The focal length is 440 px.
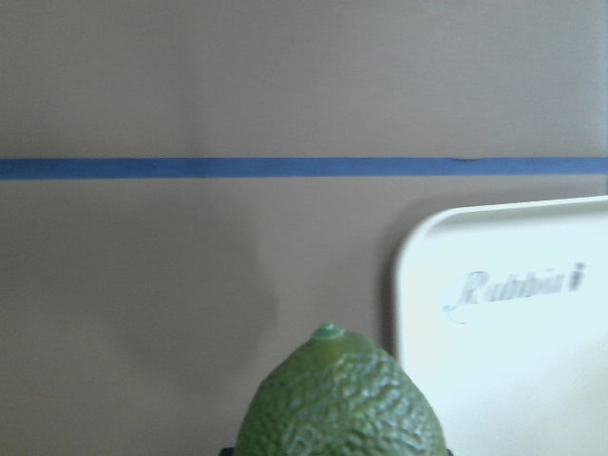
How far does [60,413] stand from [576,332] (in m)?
0.277

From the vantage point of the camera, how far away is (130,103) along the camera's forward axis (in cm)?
21.0

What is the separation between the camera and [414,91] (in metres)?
0.236

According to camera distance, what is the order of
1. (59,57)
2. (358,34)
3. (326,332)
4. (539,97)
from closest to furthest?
(326,332) < (59,57) < (358,34) < (539,97)

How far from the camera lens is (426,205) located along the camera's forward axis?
0.238m

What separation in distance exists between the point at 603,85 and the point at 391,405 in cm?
24.7

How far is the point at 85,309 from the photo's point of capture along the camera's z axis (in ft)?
0.679

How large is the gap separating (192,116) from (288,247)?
0.261 ft

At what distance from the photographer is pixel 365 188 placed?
0.232 m

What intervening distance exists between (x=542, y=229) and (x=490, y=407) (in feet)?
0.341

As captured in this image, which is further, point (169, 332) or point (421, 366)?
point (421, 366)

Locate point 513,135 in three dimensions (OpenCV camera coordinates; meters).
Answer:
(0.117, -0.053, 0.248)

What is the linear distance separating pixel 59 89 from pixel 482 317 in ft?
0.798

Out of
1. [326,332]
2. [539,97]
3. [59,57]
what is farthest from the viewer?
[539,97]

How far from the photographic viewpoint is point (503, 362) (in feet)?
0.809

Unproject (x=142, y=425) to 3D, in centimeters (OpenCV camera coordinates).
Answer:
(-7.8, 9.4, 21.2)

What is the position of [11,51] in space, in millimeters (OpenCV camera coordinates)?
(-133, -82, 200)

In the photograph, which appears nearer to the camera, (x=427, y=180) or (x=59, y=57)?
(x=59, y=57)

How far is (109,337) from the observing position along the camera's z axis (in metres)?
0.209

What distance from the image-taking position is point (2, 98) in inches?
7.87

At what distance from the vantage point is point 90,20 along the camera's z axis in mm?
206

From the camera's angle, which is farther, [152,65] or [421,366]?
[421,366]

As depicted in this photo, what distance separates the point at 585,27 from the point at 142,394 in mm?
315
